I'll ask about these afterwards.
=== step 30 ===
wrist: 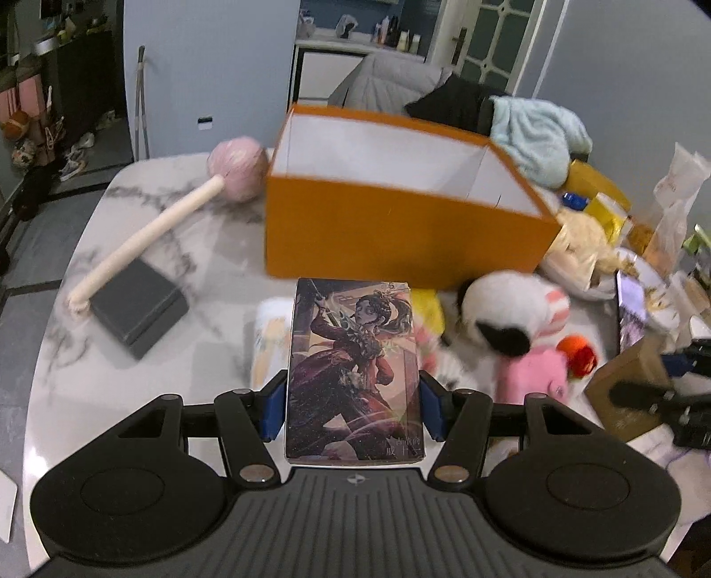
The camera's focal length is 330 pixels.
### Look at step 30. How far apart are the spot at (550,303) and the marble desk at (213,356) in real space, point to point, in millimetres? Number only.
303

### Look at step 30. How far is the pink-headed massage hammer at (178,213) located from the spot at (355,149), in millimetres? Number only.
226

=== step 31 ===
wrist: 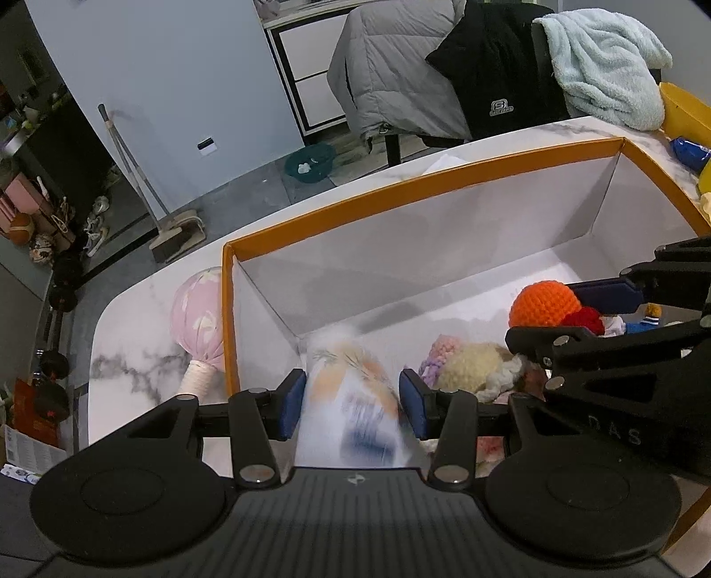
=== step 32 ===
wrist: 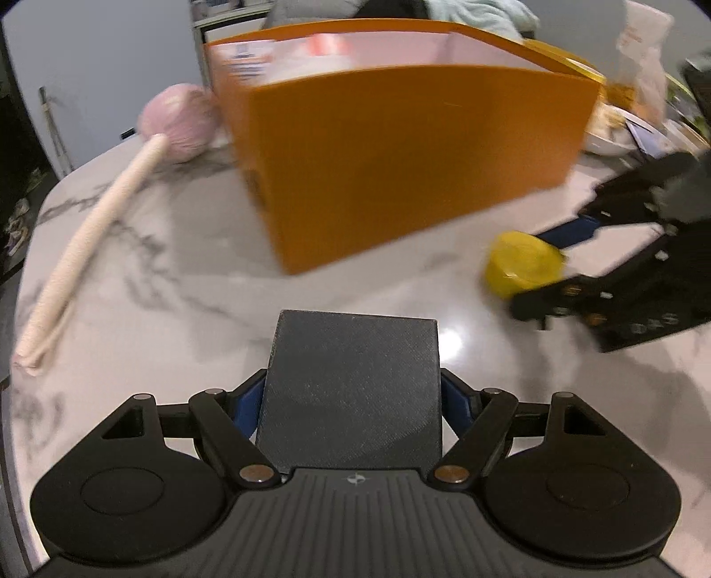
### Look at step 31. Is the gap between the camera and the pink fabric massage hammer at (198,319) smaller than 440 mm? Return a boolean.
true

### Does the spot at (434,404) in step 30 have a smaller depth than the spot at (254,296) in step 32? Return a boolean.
true

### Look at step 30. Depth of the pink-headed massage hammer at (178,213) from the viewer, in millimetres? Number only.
323

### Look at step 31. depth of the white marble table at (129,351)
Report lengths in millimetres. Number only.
297

